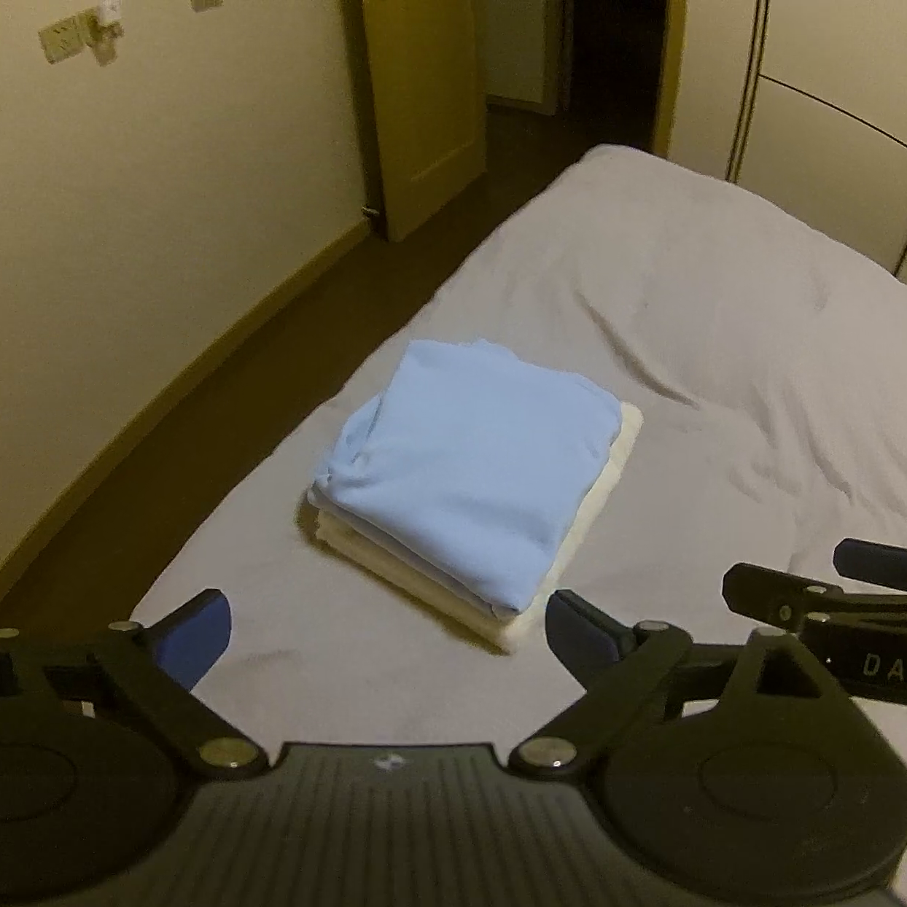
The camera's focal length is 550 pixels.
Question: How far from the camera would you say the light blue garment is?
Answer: The z-distance from the camera to the light blue garment is 46.9cm.

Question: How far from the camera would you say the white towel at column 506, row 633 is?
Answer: The z-distance from the camera to the white towel at column 506, row 633 is 44.4cm.

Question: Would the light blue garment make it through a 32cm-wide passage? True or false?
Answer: True.

